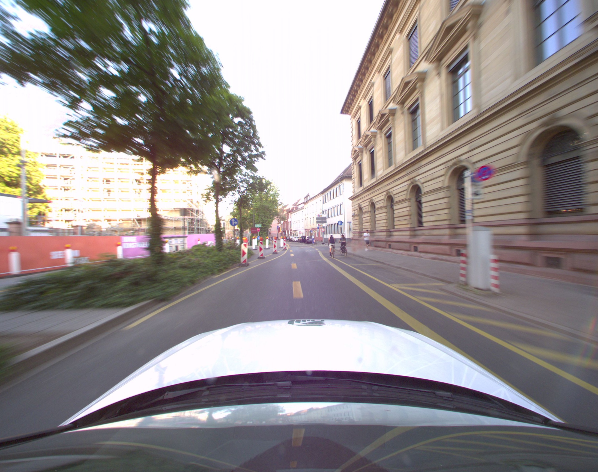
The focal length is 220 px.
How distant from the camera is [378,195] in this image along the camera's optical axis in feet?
61.2

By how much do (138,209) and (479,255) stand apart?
186 ft

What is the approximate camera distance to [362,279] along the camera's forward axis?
7665 mm

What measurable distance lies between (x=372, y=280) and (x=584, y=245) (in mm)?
5227

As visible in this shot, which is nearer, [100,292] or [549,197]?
[100,292]

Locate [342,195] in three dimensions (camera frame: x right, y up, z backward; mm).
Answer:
(6999, 6890, -39784)

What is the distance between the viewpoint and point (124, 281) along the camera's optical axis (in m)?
5.19

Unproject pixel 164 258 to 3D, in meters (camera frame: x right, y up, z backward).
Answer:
(-4.13, -0.70, -6.69)

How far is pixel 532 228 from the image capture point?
7110 millimetres

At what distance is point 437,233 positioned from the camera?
37.4 ft

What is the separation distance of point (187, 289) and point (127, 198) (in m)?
51.0

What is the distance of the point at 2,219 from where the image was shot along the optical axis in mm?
18002

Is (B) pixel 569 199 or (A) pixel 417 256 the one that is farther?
(A) pixel 417 256

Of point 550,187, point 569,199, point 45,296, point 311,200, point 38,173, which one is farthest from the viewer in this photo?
point 311,200

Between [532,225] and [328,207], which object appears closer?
[532,225]

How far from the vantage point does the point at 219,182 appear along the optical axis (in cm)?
1287

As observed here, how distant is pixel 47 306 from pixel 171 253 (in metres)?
19.8

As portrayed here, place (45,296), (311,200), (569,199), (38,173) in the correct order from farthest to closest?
1. (311,200)
2. (38,173)
3. (569,199)
4. (45,296)

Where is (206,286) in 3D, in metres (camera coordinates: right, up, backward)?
(-2.97, -1.56, -6.85)

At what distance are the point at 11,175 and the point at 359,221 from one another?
41368 millimetres

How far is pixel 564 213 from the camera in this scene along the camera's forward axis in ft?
21.6

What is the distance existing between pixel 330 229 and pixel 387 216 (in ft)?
97.2

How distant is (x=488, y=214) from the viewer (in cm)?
851
